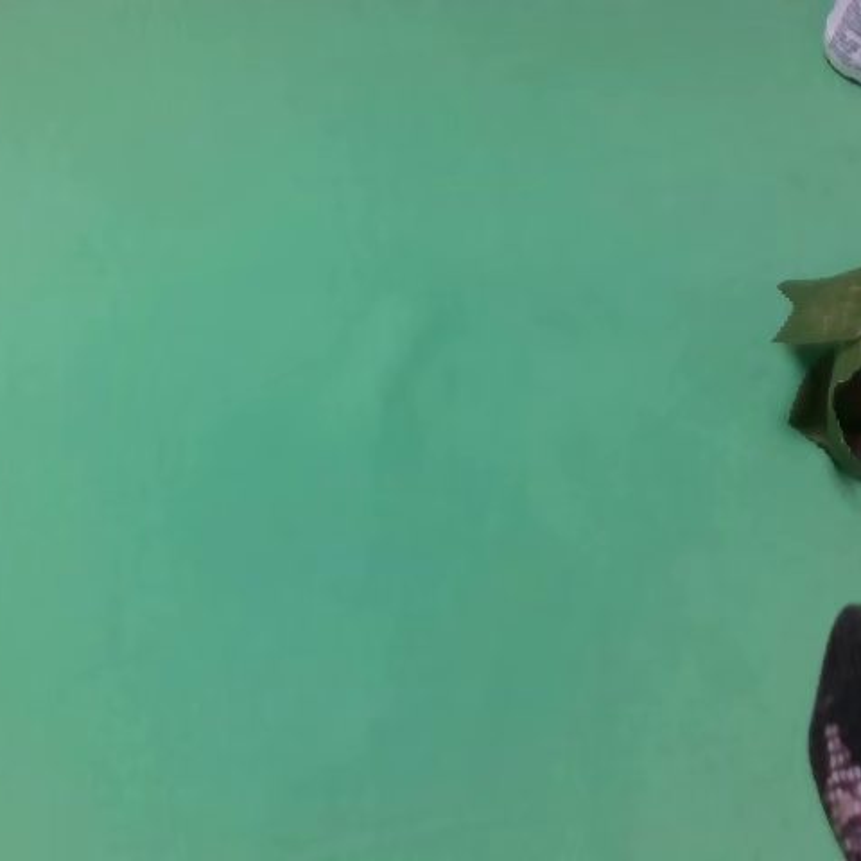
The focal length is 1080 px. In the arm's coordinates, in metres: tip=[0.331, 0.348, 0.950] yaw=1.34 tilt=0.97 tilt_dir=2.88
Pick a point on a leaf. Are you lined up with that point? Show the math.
Leaf: pixel (842, 343)
Going straight down, the gripper lands: below the picture
Error right in the picture ≈ 0.186 m
Error up in the picture ≈ 0.189 m
Picture right, in the arm's axes = (cos(yaw), sin(yaw)) = (cos(1.34), sin(1.34)) = (0.229, 0.973)
Picture up, in the arm's axes = (-sin(yaw), cos(yaw)) = (-0.973, 0.229)
Move = error right × picture right + error up × picture up = 0.186 × (0.229, 0.973) + 0.189 × (-0.973, 0.229) = (-0.141, 0.224) m
New position = tip + move = (0.331, 0.348) + (-0.141, 0.224) = (0.190, 0.572) m
Distance to move = √((-0.141)² + 0.224²) = 0.265 m
Lined up (within 0.02 m)? 0.265 ≥ 0.02, so no
